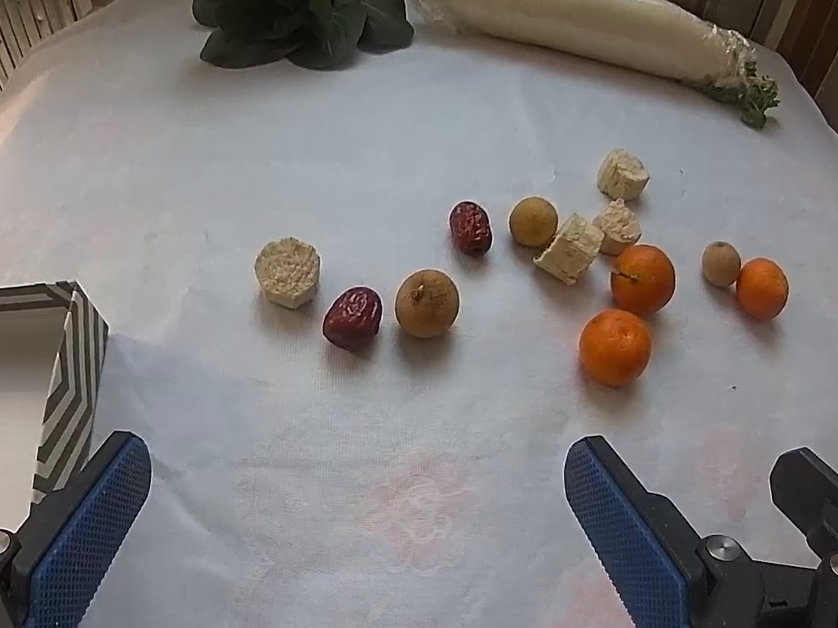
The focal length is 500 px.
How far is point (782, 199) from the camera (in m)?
0.271
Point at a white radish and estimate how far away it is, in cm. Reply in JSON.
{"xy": [569, 13], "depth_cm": 31.5}
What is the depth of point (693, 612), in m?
0.054
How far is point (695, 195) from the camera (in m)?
0.265
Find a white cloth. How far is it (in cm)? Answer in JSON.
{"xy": [356, 613], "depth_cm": 14.9}
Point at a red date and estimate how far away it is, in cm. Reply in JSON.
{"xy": [352, 322], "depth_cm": 19.6}
